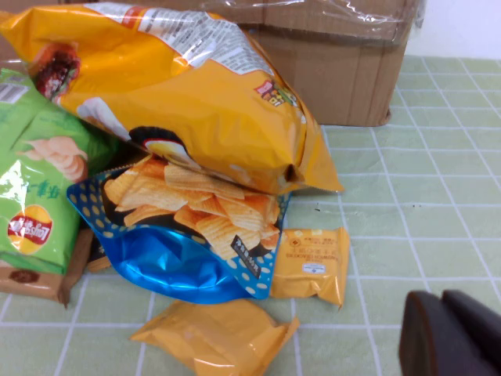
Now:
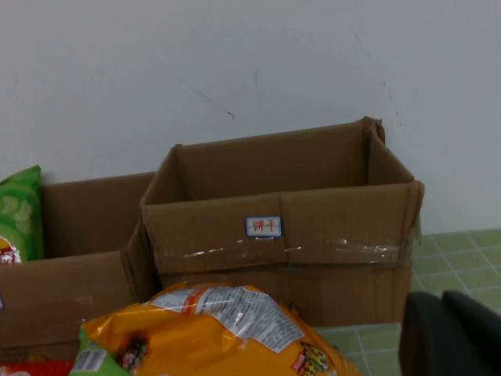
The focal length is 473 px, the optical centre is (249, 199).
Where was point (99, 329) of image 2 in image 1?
[13, 22]
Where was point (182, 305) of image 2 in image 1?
[123, 13]
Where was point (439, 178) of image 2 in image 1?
out of view
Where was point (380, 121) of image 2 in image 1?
out of view
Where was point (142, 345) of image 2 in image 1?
[70, 70]
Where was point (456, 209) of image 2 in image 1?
[455, 29]
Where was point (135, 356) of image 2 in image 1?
[60, 83]
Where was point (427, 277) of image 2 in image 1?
[410, 92]
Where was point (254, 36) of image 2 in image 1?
out of view
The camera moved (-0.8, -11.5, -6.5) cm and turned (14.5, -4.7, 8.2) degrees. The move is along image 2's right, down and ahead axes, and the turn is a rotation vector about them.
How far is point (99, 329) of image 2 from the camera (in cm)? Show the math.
In image 1: (13, 22)
Lens distortion: small
With the camera's turn undone = (13, 22) rotated by (-14.5, 4.7, -8.2) degrees = (57, 182)
Shift in y = 182 - 329 = -147 px
Pixels from centre = 182 - 199 = -17 px
Depth = (focal length * move down - pixels from centre * move ahead) / shift = (473 * (-11.5) - (-17) * (-6.5)) / (-147) = (-5439.5 - 110.5) / (-147) = -5550 / (-147) = 37.8 cm
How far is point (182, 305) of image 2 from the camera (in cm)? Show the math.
In image 1: (123, 13)
Lens distortion: small
With the camera's turn undone = (123, 13) rotated by (-14.5, 4.7, -8.2) degrees = (155, 158)
Shift in y = 158 - 305 = -147 px
Pixels from centre = 158 - 199 = -41 px
Depth = (focal length * move down - pixels from centre * move ahead) / shift = (473 * (-11.5) - (-41) * (-6.5)) / (-147) = (-5439.5 - 266.5) / (-147) = -5706 / (-147) = 38.8 cm
